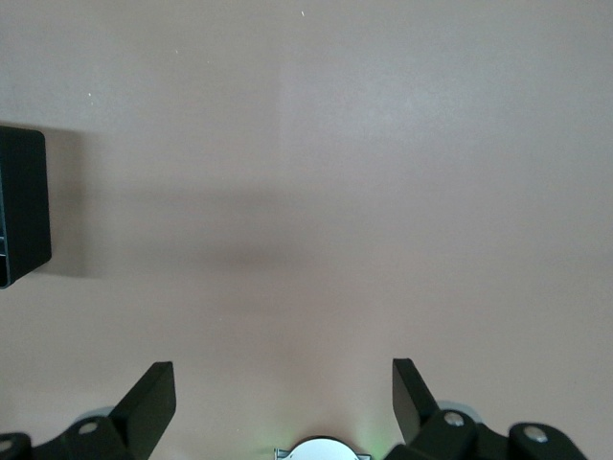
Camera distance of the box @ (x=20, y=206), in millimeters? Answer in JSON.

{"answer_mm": 539}

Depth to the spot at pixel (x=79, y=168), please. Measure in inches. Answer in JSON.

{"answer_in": 23.9}

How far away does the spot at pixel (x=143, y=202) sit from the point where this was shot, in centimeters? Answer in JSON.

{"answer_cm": 61.6}

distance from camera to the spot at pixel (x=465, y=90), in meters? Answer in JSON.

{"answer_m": 0.554}

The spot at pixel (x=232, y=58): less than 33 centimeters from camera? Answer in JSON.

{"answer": false}

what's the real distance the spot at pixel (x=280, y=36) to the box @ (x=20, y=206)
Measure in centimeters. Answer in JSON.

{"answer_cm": 45.7}

